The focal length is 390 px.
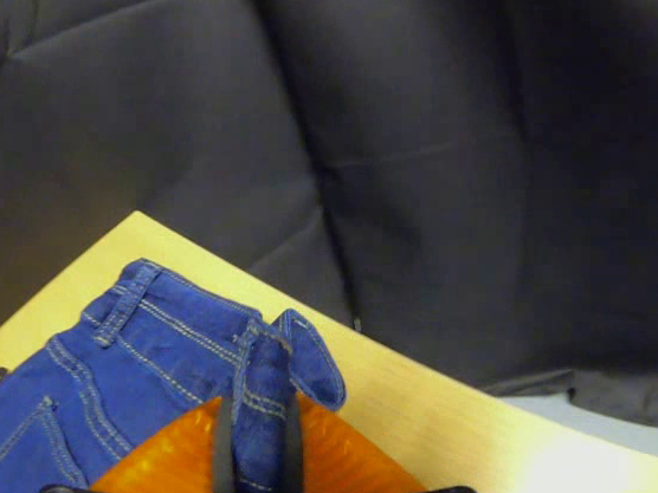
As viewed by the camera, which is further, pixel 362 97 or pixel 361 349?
pixel 362 97

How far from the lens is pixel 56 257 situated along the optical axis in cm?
26.1

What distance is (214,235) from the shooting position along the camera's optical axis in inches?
15.28

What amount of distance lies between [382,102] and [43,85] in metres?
0.34

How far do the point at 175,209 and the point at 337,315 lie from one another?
0.36 meters

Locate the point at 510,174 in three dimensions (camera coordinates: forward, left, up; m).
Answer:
(0.417, -0.223, 0.096)

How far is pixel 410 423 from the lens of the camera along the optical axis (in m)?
0.19

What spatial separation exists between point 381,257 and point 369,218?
0.07 m

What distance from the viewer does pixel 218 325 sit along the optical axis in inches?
6.74

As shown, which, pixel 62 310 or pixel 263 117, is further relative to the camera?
pixel 263 117

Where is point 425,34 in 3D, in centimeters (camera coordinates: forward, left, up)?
(33.7, -11.4, 24.9)

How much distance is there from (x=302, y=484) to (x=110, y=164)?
29.9 cm

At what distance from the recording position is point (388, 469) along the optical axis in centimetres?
8.8

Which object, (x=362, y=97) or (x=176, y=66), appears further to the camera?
(x=362, y=97)

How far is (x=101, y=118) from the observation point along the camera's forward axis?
0.25 m

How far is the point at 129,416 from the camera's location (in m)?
0.14

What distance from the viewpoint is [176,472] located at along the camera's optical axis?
79mm

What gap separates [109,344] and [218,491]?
0.415 feet

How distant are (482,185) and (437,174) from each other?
59mm

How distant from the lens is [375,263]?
1.819ft

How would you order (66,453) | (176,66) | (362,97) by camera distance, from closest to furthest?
1. (66,453)
2. (176,66)
3. (362,97)

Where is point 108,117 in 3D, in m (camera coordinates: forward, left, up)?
(0.253, 0.173, 0.121)

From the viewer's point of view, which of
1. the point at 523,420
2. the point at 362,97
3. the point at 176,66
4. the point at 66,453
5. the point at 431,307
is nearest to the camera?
the point at 66,453
